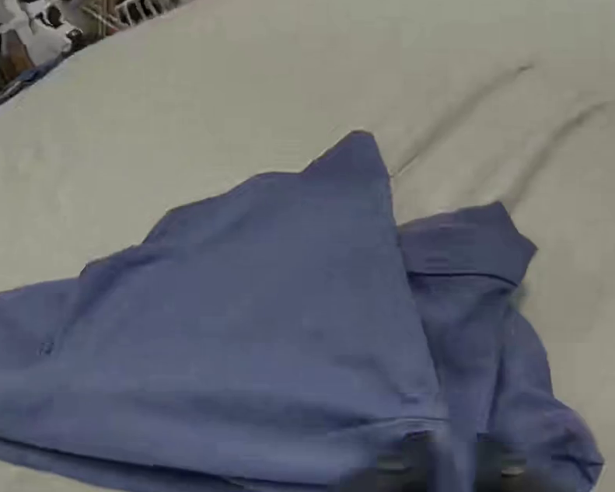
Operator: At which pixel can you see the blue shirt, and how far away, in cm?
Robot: (207, 333), 23.8cm
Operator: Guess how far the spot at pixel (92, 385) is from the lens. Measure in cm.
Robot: Its depth is about 24.6cm.
